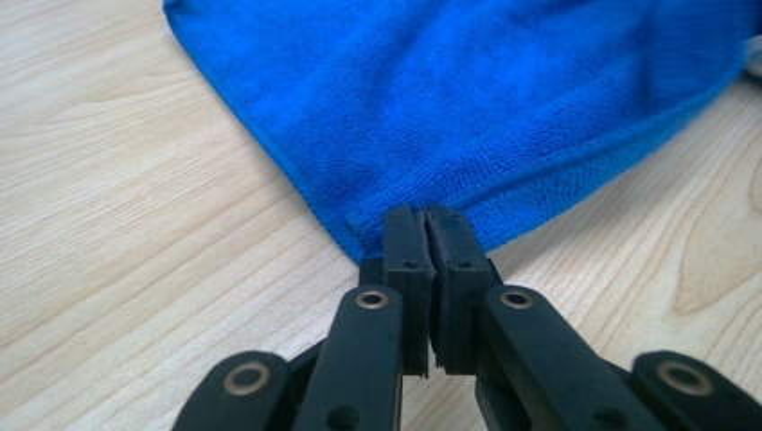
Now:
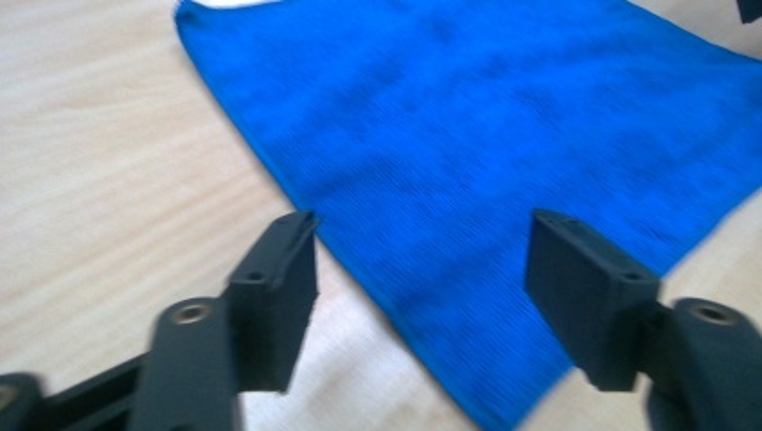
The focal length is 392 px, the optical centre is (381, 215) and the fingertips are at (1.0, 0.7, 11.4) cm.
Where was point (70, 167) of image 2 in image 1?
[93, 170]
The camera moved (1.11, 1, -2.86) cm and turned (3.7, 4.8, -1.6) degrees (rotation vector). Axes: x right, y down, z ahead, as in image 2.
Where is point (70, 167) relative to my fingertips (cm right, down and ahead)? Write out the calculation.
In image 1: (93, 170)
Lens distortion: small
With the camera's turn undone = (93, 170) rotated by (-3.7, -4.8, 1.6) degrees = (42, 184)
Parallax in x = 42 − 70 = -28 px
Pixels from centre = 42 − 381 = -339 px
Depth = (focal length × move right − pixels from centre × move ahead) ÷ parallax = (392 × 1.11 − (-339) × (-2.86)) ÷ (-28) = (435.12 − 969.54) ÷ (-28) = -534.42 ÷ (-28) = 19.1 cm
Right of the camera ≈ -15.3 cm
Down from the camera ≈ -2.4 cm
From the fingertips = (right, down, depth) − fingertips = (-15.3, -2.4, 19.1) − (1.0, 0.7, 11.4) = (-16.3, -3.1, 7.7) cm
Between the fingers? no
